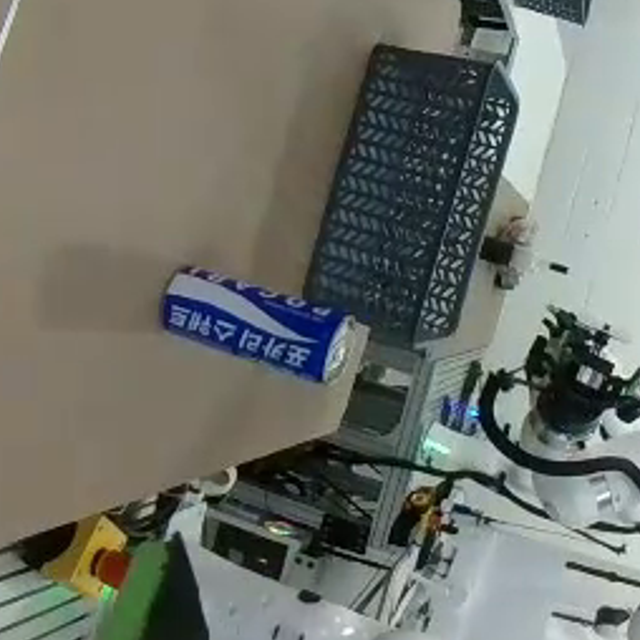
How wide is the can at x=225, y=313, so I know how far to open the claw?
[1] 0.048 m
[2] 0.022 m
[3] 0.103 m
[4] 0.010 m
1
I need the length of the can at x=225, y=313.
[1] 0.142 m
[2] 0.033 m
[3] 0.087 m
[4] 0.053 m
1
